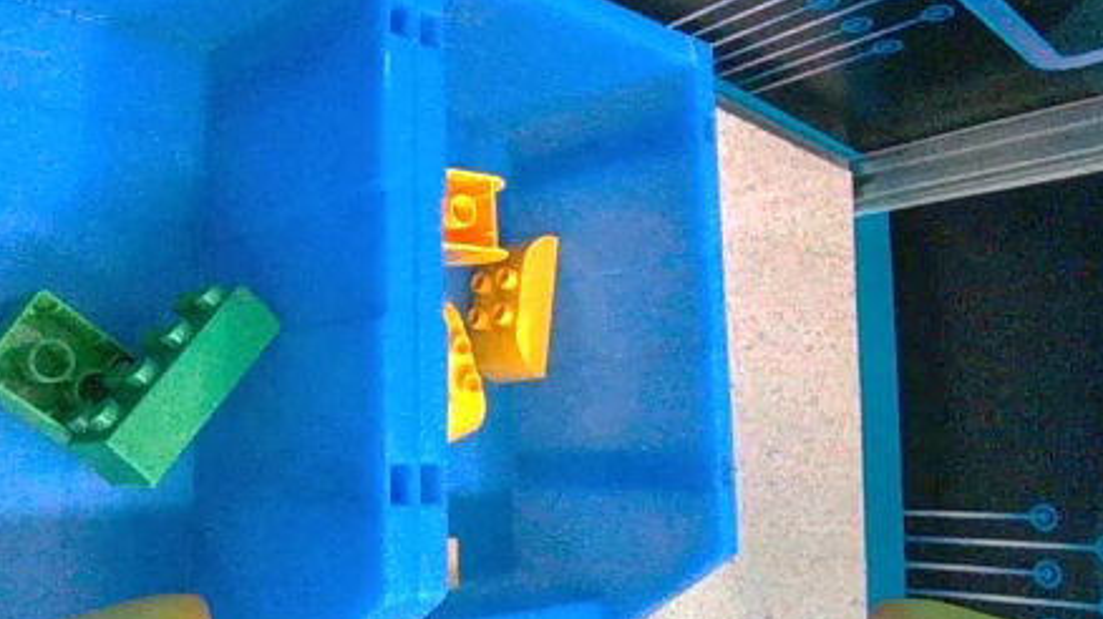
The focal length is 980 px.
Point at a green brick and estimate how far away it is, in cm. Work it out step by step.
Pixel: (164, 398)
Opposite edges: (95, 470), (256, 299)
Size in the image = √((256 - 95)² + (470 - 299)²) = 235 px
True size ≈ 6.8 cm
Distance from the camera = focal length · true size / size in the image = 980 · 6.8 / 235 = 28.4 cm
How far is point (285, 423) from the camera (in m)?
0.30
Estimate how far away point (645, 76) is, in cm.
39.7
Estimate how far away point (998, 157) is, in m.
0.69
